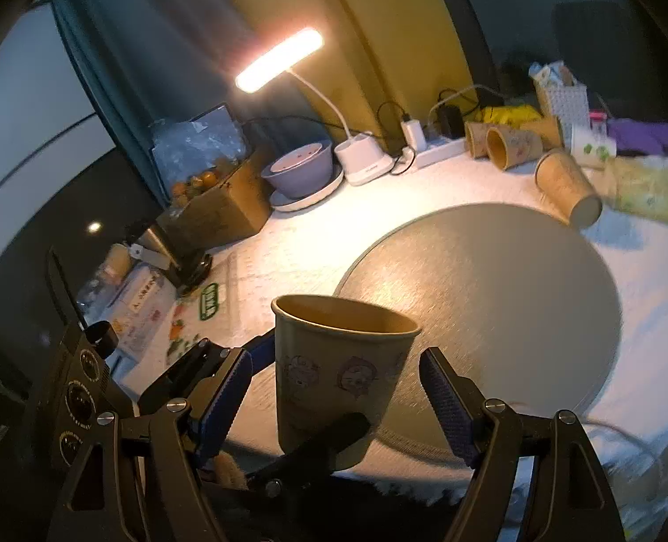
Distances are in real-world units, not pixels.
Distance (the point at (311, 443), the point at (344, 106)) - 56.2 centimetres
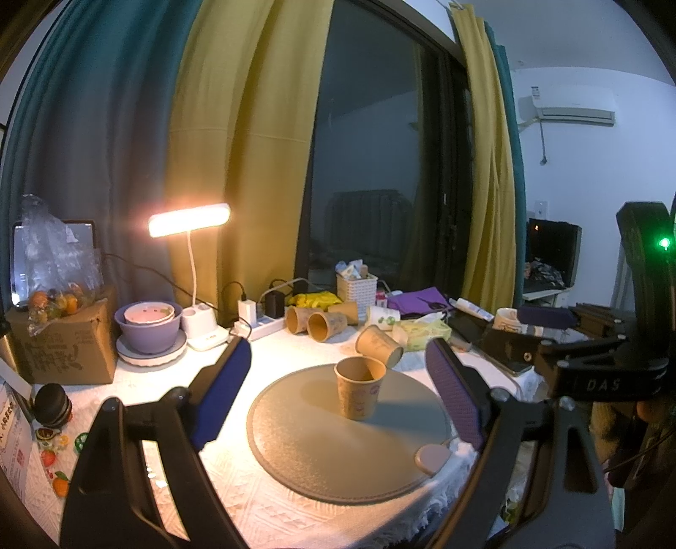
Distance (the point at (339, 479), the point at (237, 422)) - 17.4 centimetres
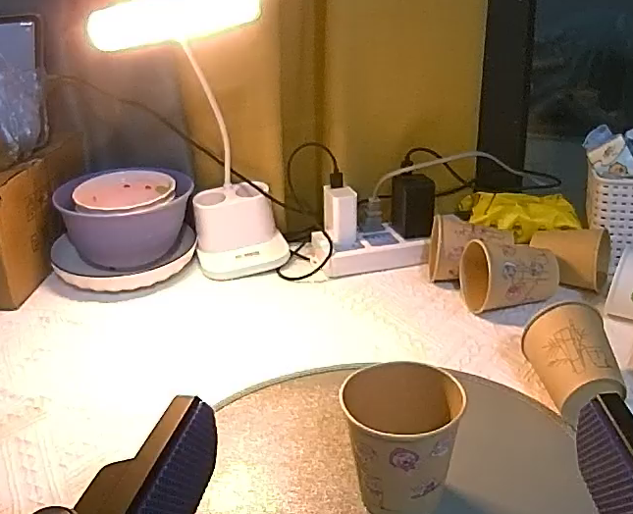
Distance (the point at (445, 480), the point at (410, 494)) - 2.9 centimetres
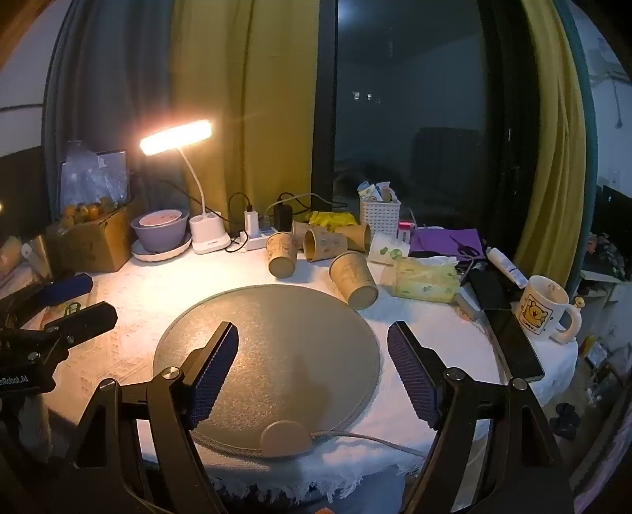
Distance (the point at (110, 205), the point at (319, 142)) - 59.0 centimetres
